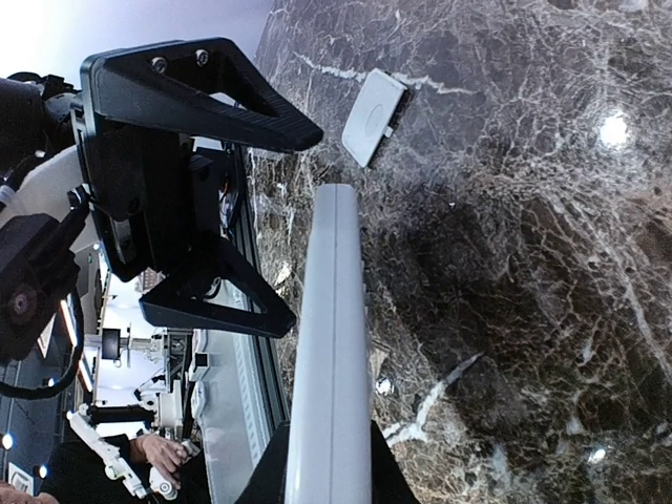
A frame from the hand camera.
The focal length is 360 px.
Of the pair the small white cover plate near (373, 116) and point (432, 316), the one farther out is the small white cover plate near (373, 116).
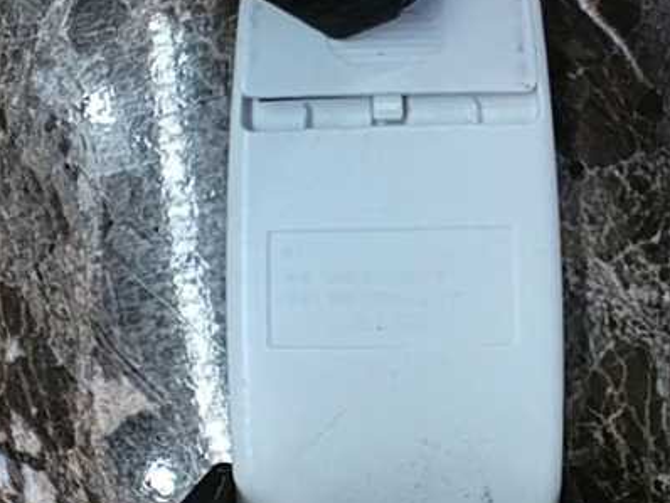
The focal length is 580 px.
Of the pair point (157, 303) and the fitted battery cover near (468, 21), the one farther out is point (157, 303).
